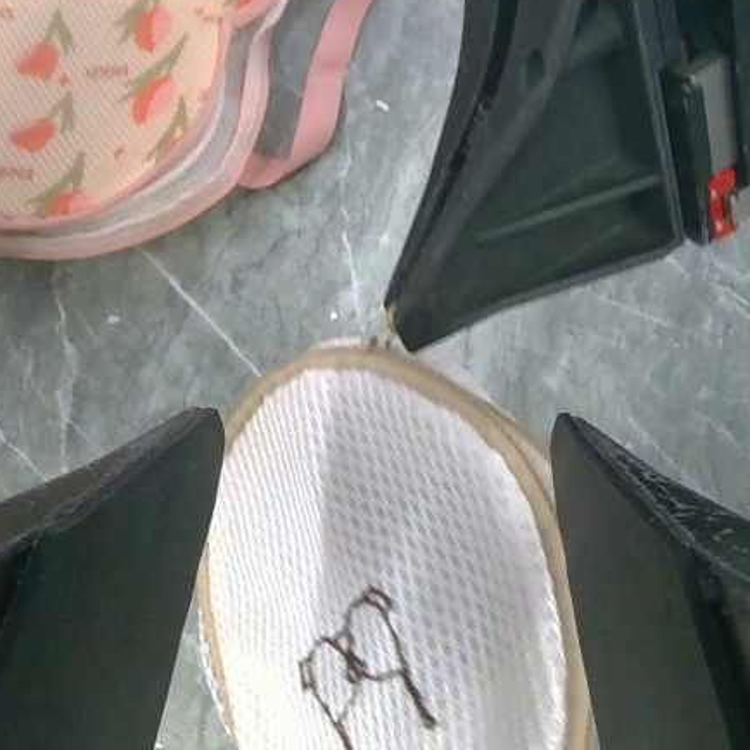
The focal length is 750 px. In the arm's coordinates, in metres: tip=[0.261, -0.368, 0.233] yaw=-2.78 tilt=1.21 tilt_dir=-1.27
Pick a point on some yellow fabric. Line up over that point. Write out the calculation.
Yellow fabric: at (49, 76)
Where the gripper would land: (364, 464)
Gap right in the picture ≈ -0.154 m
Gap up in the picture ≈ 0.211 m
Picture right, in the arm's axes = (cos(yaw), sin(yaw)) = (cos(-2.78), sin(-2.78)) = (-0.935, -0.354)
Picture up, in the arm's axes = (-sin(yaw), cos(yaw)) = (0.354, -0.935)
Move = gap right × picture right + gap up × picture up = -0.154 × (-0.935, -0.354) + 0.211 × (0.354, -0.935) = (0.219, -0.143) m
Goal = tip + move = (0.261, -0.368) + (0.219, -0.143) = (0.480, -0.511) m
Length of the move = √(0.219² + (-0.143)²) = 0.262 m
Lined up already (within 0.02 m)? 0.262 ≥ 0.02, so no
